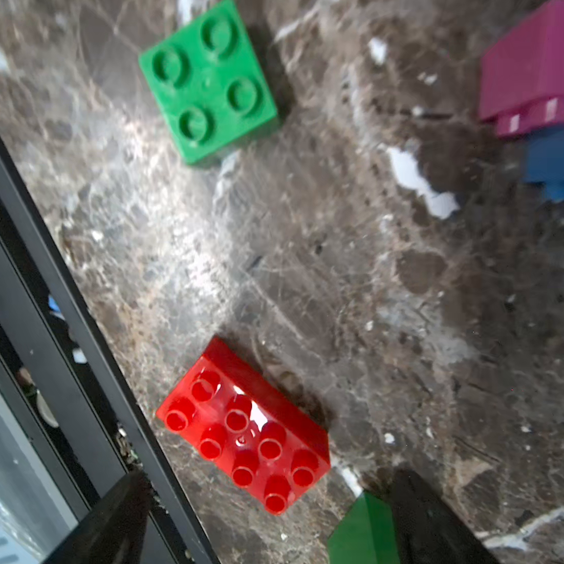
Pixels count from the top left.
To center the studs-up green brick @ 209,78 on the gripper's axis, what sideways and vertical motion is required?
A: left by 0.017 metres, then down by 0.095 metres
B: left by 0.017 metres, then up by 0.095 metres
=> B
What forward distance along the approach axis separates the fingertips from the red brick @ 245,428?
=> 0.028 metres
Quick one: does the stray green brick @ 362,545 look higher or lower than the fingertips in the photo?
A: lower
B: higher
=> A
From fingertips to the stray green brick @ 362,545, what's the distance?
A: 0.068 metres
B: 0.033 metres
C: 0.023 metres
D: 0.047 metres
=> A
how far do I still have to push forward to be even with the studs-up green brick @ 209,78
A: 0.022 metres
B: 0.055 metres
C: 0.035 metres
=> B
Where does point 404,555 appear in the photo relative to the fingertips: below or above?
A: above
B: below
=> B
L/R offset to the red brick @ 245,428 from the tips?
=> Left by 0.008 metres
